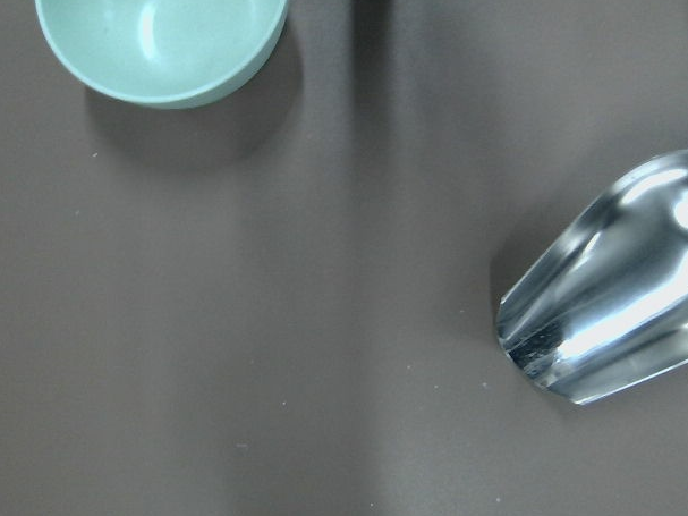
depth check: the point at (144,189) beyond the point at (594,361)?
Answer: Yes.
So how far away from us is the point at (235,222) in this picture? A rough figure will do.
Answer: 0.35 metres.
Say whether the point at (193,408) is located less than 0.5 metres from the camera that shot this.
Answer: Yes.
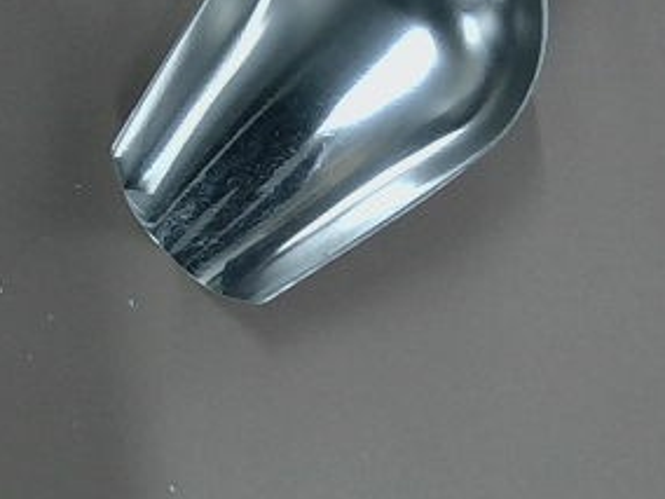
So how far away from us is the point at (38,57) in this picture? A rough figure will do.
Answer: 0.36 metres.
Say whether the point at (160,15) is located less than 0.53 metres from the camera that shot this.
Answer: Yes.
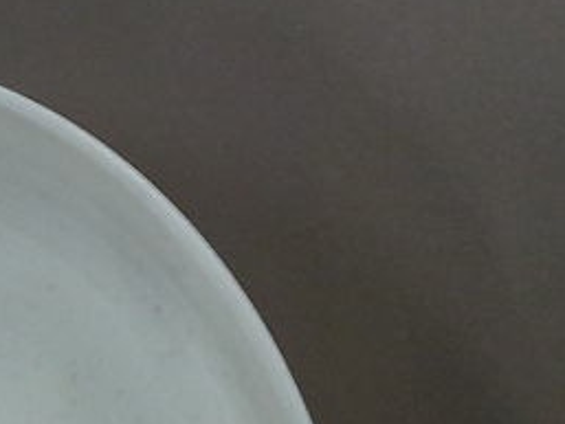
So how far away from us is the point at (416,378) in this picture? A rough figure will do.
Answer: 0.19 metres.
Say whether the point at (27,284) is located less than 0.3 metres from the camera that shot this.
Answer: Yes.
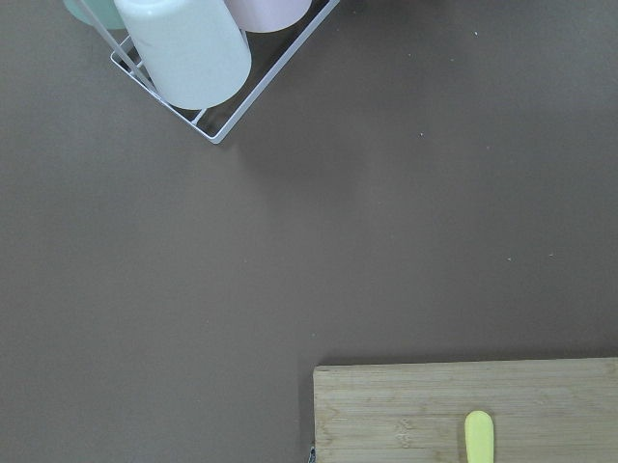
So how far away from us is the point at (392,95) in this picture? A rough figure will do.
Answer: 0.41 metres.
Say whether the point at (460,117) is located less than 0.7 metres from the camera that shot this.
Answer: Yes.
